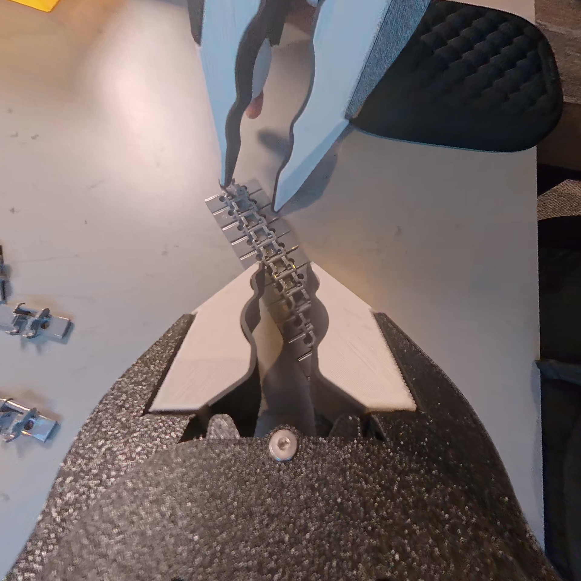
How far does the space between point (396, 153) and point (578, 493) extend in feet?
0.76

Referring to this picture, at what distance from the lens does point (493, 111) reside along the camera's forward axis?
6.97 inches

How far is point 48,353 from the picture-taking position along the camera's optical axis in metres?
0.14

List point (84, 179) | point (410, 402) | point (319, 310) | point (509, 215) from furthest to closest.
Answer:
point (509, 215) > point (84, 179) > point (319, 310) > point (410, 402)

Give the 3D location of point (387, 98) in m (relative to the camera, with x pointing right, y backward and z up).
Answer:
(0.069, -0.173, 0.136)

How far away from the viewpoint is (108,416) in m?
0.06

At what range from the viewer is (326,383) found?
0.230 feet

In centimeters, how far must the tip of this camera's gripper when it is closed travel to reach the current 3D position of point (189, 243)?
6.8

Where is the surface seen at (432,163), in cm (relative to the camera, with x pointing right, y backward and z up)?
(10.9, -18.7, 9.8)

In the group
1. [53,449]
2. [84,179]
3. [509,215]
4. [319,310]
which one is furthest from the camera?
[509,215]

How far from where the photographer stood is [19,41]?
0.18 meters

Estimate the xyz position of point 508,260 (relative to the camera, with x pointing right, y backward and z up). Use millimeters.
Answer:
(156, -174, 21)

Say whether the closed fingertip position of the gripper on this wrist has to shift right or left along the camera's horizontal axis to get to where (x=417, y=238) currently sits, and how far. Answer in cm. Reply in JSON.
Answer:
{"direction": "right", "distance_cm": 9.0}

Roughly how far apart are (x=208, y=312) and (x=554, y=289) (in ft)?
0.76

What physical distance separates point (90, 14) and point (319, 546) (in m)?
0.34

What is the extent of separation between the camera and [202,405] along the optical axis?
0.208 ft

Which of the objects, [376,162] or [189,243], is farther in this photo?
[376,162]

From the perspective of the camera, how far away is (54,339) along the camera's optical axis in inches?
5.43

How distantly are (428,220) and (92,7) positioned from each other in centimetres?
30.8

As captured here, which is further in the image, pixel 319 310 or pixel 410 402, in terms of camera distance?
pixel 319 310

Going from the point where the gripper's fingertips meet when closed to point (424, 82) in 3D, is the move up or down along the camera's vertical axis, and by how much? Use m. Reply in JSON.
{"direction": "up", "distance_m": 0.136}

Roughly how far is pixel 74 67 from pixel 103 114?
47 millimetres

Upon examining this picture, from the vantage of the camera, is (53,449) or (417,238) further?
(417,238)

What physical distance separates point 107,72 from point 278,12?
0.14 m

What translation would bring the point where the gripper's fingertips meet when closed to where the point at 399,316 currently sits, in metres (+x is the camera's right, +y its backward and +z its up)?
(0.071, -0.006, -0.032)

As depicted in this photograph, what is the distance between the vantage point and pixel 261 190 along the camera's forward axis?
17.0cm

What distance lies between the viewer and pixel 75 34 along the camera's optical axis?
18.5 cm
